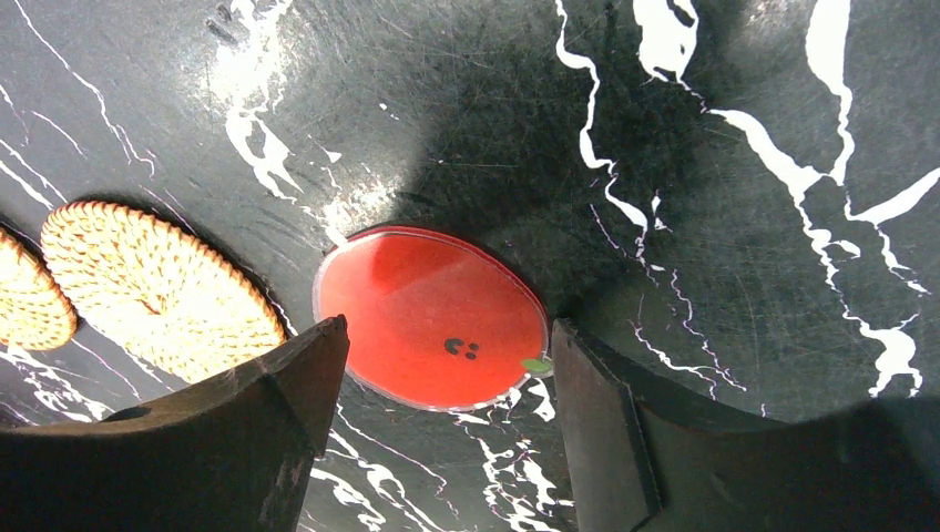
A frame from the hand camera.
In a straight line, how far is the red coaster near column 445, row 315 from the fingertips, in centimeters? 0.9 centimeters.
